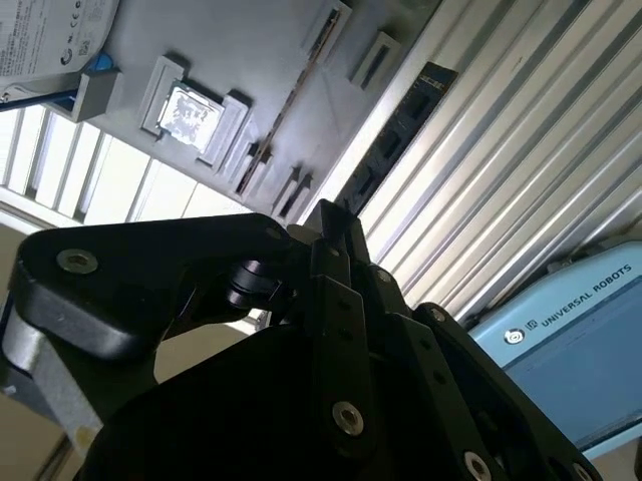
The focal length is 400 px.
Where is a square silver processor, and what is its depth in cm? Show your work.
Pixel: (191, 115)
Endpoints: (165, 104), (214, 130)
Apparent span = √((214 − 165)² + (130 − 104)²) = 55 px
Physical span ≈ 3.6 cm
Depth = focal length × physical span ÷ apparent span = 400 × 3.6 ÷ 55 = 26.2 cm
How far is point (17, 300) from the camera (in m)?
0.067
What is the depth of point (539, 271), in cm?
34.8
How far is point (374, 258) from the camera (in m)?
0.346
